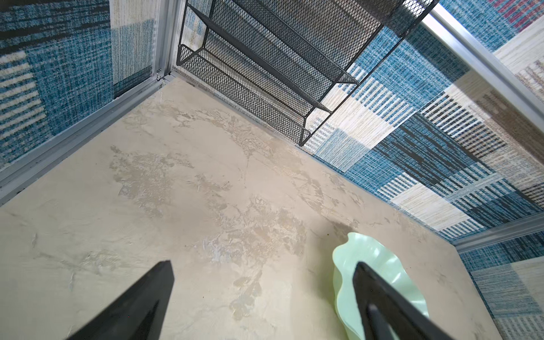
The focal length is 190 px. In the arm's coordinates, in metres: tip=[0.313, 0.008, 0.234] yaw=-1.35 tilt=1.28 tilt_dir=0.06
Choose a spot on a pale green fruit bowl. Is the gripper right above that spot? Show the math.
Pale green fruit bowl: at (383, 255)
Where the gripper would land: (177, 329)
Gap right in the image ≈ 0.381 m
Gap up in the image ≈ 0.123 m
Image right, in the arm's axes = (cos(yaw), sin(yaw)) = (cos(-1.35), sin(-1.35)) = (0.219, -0.976)
Image up, in the arm's axes = (-sin(yaw), cos(yaw)) = (0.976, 0.219)
Move = gap right × image right + gap up × image up = 0.381 × (0.219, -0.976) + 0.123 × (0.976, 0.219) = (0.203, -0.345) m
New position = tip + move = (0.313, 0.008) + (0.203, -0.345) = (0.516, -0.337) m
Length of the move = √(0.203² + (-0.345)²) = 0.400 m
Lined up (within 0.02 m)? 0.400 ≥ 0.02, so no
